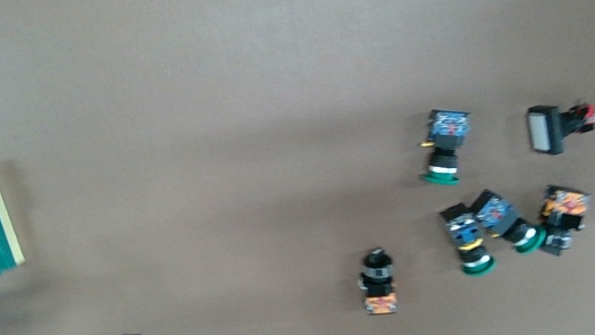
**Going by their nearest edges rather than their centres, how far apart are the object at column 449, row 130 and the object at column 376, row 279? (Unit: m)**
~0.098 m

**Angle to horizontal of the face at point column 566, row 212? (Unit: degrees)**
~11°

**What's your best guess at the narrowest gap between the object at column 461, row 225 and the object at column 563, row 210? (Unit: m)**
~0.054 m

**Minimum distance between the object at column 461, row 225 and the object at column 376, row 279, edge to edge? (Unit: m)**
~0.071 m

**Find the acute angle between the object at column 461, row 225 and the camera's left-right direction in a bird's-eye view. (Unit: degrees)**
~61°

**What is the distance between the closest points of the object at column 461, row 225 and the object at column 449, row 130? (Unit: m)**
~0.030 m

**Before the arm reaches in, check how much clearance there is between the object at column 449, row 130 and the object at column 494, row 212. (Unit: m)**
~0.036 m

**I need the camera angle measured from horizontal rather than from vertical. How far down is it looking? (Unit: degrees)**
~76°

